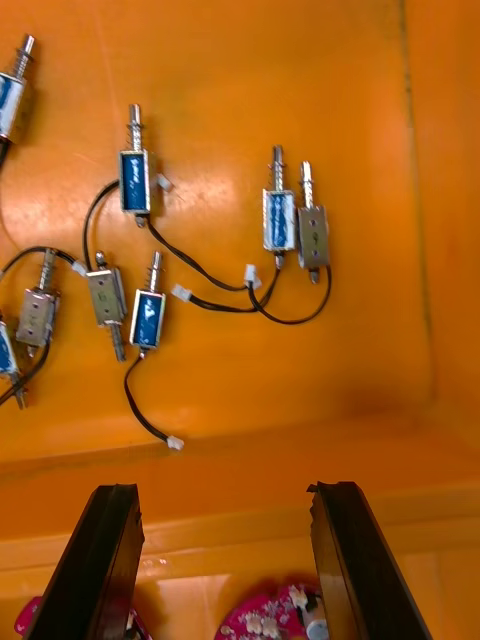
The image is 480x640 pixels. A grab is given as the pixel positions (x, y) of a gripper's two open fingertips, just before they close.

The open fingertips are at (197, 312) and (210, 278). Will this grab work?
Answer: Yes

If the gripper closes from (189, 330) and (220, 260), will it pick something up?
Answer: Yes

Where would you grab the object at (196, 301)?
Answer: [[194, 319], [217, 276]]

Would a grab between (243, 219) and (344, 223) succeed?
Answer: Yes

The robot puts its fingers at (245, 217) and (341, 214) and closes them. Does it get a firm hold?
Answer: Yes

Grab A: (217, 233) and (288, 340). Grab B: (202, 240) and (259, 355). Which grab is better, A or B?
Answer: A

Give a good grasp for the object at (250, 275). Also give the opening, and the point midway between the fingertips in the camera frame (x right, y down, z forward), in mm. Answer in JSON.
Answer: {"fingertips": [[232, 223], [267, 350]], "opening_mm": 72, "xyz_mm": [11, -12, 214]}

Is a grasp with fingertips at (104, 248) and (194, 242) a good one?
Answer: No

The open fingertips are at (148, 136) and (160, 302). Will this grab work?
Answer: No

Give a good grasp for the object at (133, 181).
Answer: [[105, 168], [178, 170]]

